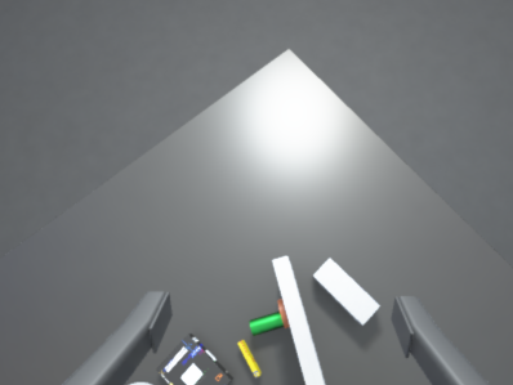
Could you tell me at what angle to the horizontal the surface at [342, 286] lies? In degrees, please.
0°
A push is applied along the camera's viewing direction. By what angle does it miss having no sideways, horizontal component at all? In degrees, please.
19°
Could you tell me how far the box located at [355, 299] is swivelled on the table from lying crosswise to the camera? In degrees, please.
46°
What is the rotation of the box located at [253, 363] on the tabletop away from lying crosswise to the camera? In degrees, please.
60°
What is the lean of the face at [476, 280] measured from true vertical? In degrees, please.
90°
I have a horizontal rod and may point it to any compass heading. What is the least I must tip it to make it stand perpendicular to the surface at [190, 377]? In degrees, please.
90°
